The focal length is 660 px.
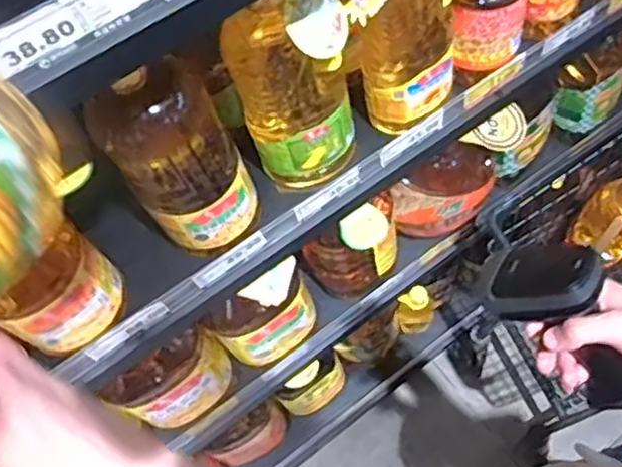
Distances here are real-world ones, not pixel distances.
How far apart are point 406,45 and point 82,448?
0.51 meters

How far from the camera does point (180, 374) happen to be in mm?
927

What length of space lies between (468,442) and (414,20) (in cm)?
107.8

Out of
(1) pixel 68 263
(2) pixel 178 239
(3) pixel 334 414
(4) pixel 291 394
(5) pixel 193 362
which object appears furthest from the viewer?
(3) pixel 334 414

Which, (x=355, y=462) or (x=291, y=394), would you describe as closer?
(x=291, y=394)

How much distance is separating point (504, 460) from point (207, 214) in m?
1.05

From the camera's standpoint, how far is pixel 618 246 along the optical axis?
3.609ft

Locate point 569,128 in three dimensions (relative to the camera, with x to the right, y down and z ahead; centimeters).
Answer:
(46.7, -19.1, 115.0)

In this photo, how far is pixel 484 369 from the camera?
1.46m

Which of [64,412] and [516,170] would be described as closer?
[64,412]

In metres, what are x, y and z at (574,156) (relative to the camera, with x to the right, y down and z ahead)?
(0.490, -0.144, 1.184)

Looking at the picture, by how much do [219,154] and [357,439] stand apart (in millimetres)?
954

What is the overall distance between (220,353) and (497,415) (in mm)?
750

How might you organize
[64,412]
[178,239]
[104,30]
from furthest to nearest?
1. [178,239]
2. [104,30]
3. [64,412]

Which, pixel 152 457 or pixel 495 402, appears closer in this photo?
pixel 152 457

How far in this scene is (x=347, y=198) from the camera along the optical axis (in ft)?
2.63

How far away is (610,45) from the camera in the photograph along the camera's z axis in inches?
40.62

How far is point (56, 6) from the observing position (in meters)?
0.42

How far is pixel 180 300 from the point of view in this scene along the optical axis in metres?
0.76

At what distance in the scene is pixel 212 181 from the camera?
0.71m

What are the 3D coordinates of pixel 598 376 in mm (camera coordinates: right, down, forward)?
(235, 117, 517)

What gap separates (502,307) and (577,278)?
0.209 feet

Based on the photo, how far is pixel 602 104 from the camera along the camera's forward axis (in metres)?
1.12
